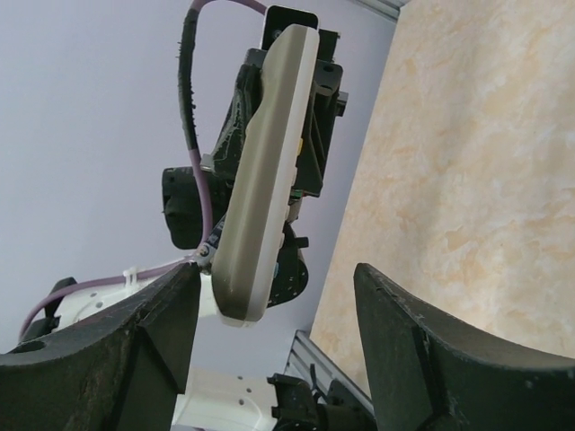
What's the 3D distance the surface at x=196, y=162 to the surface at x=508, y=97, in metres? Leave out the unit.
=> 0.392
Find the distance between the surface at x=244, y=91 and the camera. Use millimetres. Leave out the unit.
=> 174
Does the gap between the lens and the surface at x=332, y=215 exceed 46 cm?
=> Yep.
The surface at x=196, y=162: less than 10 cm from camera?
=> Nope.
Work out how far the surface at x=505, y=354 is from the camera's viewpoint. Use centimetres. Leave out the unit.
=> 6.8
